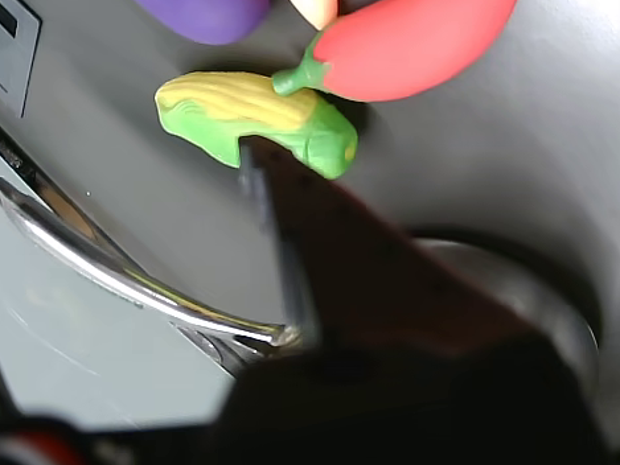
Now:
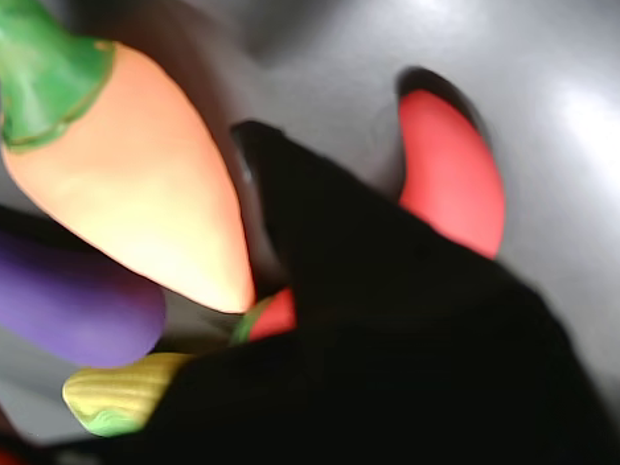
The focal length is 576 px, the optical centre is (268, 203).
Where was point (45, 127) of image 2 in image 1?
out of view
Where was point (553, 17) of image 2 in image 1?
out of view
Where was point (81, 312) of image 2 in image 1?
out of view
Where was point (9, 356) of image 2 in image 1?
[121, 72]
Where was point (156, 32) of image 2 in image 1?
out of view
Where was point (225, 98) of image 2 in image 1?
out of view
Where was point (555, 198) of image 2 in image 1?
[575, 2]
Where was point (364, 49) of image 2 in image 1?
out of view
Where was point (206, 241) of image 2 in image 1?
out of view
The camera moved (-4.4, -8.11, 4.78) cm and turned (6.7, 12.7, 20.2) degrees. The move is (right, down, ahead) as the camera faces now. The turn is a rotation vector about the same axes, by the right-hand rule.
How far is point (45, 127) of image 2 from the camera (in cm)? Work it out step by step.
In image 1: out of view, so can't triangulate
Depth ≈ 11.4 cm
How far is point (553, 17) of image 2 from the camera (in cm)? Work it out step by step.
In image 1: out of view, so can't triangulate
Depth ≈ 11.9 cm
